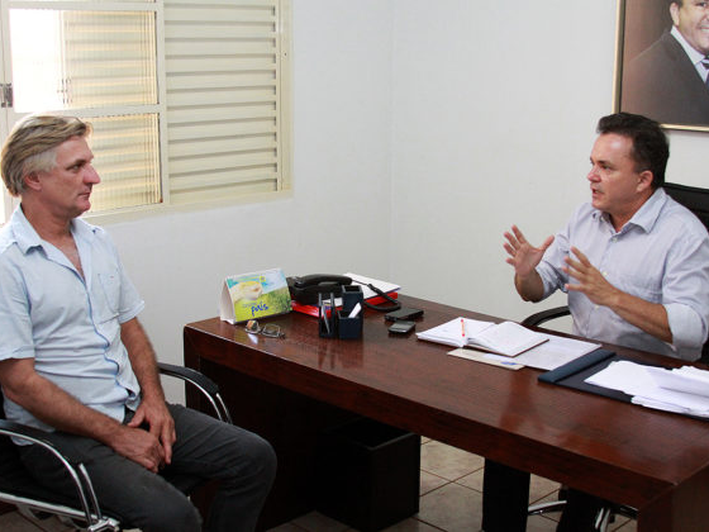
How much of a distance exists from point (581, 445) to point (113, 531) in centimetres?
115

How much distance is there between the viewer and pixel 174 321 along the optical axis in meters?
3.88

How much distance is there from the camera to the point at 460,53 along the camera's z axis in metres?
4.37

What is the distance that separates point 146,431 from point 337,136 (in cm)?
225

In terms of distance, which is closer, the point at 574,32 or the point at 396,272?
the point at 574,32

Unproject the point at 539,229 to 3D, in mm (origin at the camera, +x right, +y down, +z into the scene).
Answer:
(825, -160, 4199)

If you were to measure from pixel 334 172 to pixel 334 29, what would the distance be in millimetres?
658

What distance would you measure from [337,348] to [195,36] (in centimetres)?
172

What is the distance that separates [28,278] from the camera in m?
2.39

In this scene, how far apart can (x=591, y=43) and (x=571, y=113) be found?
0.98ft

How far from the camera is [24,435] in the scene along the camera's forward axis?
224 centimetres

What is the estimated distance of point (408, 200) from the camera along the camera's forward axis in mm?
4708

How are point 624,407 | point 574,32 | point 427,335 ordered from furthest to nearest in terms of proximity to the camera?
point 574,32, point 427,335, point 624,407

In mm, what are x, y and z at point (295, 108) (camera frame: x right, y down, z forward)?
(-265, -709, 4241)

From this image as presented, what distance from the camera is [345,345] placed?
2726 mm

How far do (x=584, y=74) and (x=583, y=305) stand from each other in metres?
1.36

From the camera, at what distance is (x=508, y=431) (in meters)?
2.10

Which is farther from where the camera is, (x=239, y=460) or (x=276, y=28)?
(x=276, y=28)

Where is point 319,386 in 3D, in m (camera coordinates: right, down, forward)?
(-0.09, 0.32, 2.53)

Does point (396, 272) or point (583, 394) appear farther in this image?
point (396, 272)

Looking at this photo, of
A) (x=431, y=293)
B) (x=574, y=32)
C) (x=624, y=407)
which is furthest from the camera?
(x=431, y=293)

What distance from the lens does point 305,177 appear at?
4343 mm

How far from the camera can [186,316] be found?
12.9 ft
